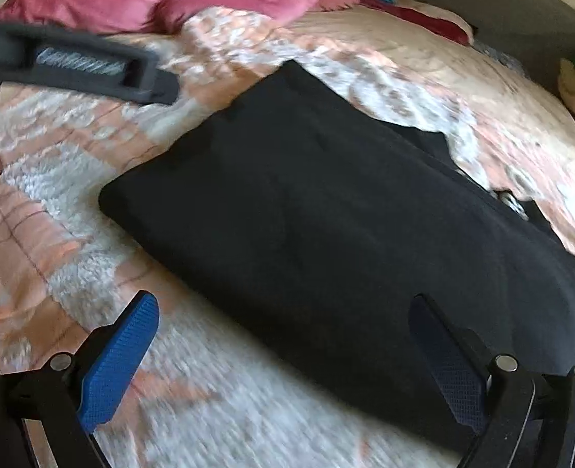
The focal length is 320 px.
Q1. Guess how far the spot at (x=132, y=36) is from the lens. Report lengths in cm. Answer in a sentence.
A1. I'd estimate 41.8 cm.

Q2. Depth check: is the spot at (x=508, y=168) in front of the spot at (x=257, y=181) from the camera's point of view?
A2. no

Q3. how far away is the spot at (x=291, y=80) from the spot at (x=132, y=36)
Report lengths in cm. Tell me briefly.
A3. 38.0 cm

Q4. The spot at (x=157, y=274) and the spot at (x=291, y=80): which one is nearer to the camera? Answer in a sentence.
A4. The nearer one is the spot at (x=157, y=274).

